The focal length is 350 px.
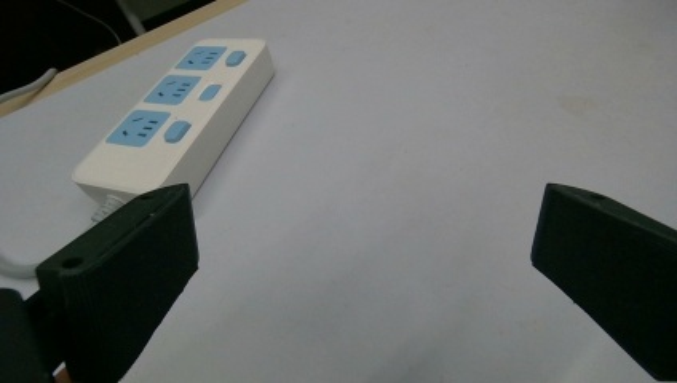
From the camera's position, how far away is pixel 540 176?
0.636 ft

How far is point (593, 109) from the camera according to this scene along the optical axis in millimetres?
219

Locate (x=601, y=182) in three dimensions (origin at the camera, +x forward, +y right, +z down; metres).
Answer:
(0.186, 0.142, -0.005)

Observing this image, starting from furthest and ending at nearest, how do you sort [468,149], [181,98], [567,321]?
[181,98] > [468,149] > [567,321]

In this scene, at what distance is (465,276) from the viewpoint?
16.5cm

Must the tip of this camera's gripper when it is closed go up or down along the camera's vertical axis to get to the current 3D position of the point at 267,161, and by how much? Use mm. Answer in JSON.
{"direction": "up", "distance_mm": 28}

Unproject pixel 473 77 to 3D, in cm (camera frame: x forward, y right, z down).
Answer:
(25.6, 10.0, -8.5)

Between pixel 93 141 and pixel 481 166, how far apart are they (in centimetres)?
29.6

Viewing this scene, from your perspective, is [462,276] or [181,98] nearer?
[462,276]

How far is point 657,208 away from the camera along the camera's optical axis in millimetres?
172

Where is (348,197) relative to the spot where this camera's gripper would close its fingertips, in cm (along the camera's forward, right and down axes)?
(9.2, -0.4, -0.4)

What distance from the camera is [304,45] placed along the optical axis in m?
0.322

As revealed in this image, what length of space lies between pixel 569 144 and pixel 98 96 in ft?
1.274

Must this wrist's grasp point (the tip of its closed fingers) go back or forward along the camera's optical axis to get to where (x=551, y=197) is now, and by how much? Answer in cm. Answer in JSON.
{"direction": "back", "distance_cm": 2.9}

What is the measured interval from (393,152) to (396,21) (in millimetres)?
169

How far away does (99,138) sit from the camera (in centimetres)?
28.2

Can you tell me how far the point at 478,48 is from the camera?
27.8 centimetres

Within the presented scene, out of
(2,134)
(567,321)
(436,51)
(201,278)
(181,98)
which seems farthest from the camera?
(2,134)

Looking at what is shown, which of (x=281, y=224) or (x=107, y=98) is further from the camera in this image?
(x=107, y=98)

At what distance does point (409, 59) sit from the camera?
0.282 metres

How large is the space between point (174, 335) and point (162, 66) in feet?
0.909

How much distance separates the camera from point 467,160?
0.209 meters

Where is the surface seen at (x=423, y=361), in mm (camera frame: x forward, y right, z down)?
(146, 36, 72)

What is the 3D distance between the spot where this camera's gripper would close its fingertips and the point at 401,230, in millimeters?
78

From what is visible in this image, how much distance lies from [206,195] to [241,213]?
3.1 centimetres

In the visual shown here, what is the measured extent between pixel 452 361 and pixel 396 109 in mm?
166
